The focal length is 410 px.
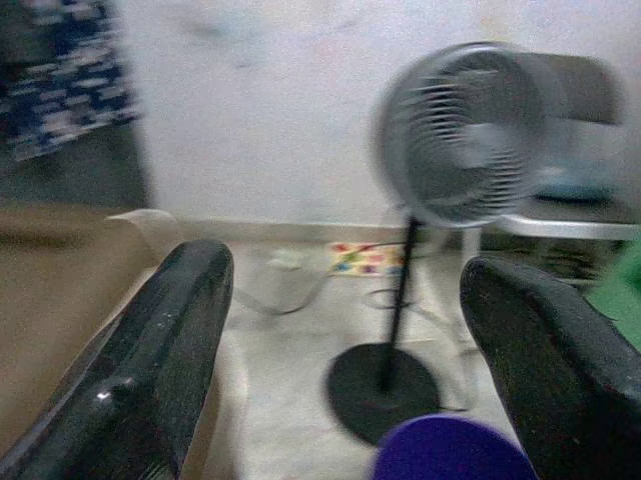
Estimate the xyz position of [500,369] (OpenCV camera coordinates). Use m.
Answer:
(0.038, 0.027, 0.086)

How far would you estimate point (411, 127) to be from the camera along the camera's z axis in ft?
1.757

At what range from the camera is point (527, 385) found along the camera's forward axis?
0.245ft

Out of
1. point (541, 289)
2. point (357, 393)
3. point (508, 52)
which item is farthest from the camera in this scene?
point (357, 393)

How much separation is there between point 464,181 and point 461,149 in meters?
0.053

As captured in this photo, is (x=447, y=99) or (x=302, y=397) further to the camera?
(x=302, y=397)

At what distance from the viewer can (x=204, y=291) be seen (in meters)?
0.077

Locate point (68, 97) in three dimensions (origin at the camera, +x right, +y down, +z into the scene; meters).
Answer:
(-0.544, -0.315, 0.866)

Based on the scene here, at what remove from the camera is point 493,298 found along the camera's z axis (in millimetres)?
89

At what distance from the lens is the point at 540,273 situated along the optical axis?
0.081 meters

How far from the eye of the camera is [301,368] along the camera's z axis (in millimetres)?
1025

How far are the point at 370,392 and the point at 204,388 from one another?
3.070ft

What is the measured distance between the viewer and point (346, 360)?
1025 mm

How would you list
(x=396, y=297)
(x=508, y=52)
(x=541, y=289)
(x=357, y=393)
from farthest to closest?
(x=357, y=393)
(x=396, y=297)
(x=508, y=52)
(x=541, y=289)

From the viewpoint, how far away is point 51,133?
81.6cm

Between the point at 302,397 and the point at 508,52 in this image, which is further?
the point at 302,397

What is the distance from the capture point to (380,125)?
56.5 centimetres

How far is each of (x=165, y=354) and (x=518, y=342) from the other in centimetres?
6.4

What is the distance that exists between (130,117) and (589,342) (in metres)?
1.129

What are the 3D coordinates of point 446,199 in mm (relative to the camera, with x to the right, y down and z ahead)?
(183, -64, 593)

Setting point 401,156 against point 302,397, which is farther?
point 302,397
